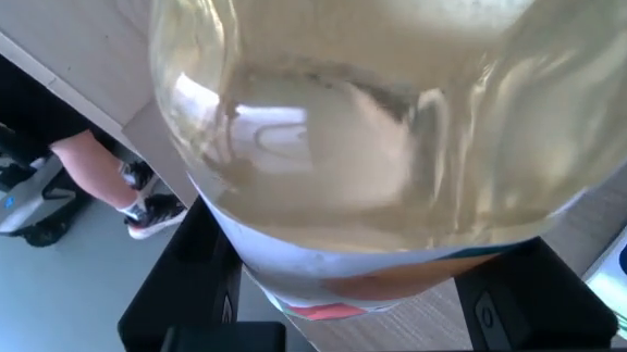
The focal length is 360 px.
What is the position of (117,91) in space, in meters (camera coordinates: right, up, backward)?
(-0.296, 0.128, -0.527)

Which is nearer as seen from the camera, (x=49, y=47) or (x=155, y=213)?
(x=49, y=47)

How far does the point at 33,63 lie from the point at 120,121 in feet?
0.438

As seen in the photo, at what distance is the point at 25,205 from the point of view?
142.6cm

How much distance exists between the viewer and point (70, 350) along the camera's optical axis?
1.230 meters

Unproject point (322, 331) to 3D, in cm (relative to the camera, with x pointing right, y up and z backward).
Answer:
(0.8, -13.1, -30.0)

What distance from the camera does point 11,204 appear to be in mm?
1451

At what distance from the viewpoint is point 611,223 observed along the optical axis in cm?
26.8

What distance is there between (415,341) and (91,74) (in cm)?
52.6

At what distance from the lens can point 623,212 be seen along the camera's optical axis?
0.269m

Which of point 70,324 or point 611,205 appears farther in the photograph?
point 70,324

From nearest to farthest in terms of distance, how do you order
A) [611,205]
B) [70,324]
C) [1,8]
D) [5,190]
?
1. [611,205]
2. [1,8]
3. [70,324]
4. [5,190]

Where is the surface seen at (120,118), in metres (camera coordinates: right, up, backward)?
(-0.304, 0.090, -0.550)

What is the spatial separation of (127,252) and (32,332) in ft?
1.507

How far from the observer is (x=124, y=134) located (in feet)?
1.815

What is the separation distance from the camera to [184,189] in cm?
42.3

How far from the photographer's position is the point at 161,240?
1.365 m

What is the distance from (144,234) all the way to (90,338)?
0.399 m

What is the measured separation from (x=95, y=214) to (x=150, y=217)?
35.7cm

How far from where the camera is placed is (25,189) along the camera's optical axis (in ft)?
4.844

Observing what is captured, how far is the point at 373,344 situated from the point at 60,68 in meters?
0.513

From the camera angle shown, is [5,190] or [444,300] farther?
[5,190]

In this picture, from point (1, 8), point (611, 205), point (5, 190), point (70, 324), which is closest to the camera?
point (611, 205)
